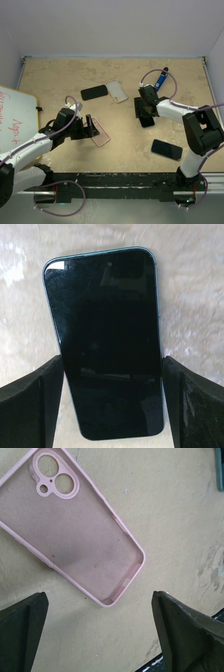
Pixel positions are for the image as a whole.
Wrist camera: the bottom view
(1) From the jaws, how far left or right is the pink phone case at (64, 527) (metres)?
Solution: That's 0.033 m left.
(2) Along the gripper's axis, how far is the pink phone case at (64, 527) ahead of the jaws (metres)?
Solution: Around 0.060 m to go.
